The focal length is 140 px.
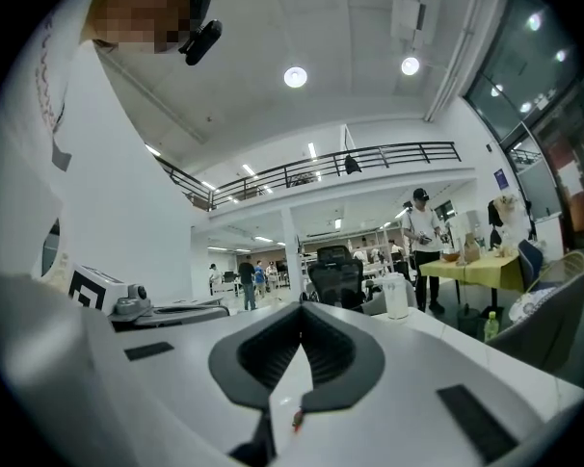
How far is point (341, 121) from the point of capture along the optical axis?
3.759 m

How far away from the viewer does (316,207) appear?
3727mm

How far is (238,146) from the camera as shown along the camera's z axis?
14.850 feet

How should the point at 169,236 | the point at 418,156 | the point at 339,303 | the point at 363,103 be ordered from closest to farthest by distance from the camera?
the point at 339,303, the point at 169,236, the point at 418,156, the point at 363,103

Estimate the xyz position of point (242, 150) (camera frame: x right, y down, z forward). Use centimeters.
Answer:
(-176.6, -289.0, 458.5)

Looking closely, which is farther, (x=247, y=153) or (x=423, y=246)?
(x=247, y=153)

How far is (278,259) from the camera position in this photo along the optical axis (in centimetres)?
548.2

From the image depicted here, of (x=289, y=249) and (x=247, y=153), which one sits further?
(x=247, y=153)

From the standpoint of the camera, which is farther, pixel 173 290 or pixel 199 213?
pixel 199 213

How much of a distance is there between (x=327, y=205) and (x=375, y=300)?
2956mm

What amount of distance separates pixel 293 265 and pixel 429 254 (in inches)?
98.88

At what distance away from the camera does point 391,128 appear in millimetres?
3309

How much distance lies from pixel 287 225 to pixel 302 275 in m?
1.203

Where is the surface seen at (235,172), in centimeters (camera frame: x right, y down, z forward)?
(-251.6, -267.4, 598.5)

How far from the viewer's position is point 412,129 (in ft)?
10.035

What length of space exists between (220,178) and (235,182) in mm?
2430

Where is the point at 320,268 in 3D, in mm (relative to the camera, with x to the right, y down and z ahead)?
(264, 326, 1323)

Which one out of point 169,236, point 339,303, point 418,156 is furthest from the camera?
point 418,156

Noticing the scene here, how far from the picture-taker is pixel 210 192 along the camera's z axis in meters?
4.481

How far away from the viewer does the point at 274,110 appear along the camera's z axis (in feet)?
12.335

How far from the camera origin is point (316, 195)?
3362 millimetres

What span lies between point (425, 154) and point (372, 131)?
1701mm

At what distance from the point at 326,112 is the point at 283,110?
4.359 ft
